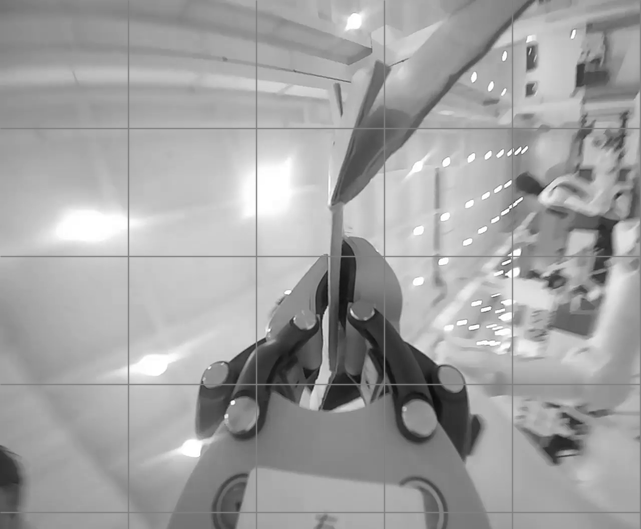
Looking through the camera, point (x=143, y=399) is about 3.21 m away.
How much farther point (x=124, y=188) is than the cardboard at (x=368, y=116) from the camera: 2.92 m.
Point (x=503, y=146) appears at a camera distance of 7.05 m.
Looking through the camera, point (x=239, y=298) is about 3.95 m away.
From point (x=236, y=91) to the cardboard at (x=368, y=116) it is 4.39 m.
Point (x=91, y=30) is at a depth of 2.31 m.
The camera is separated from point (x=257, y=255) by 4.05 m.
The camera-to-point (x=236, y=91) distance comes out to 3.53 m.
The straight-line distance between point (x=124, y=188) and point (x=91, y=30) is 1.82 m.
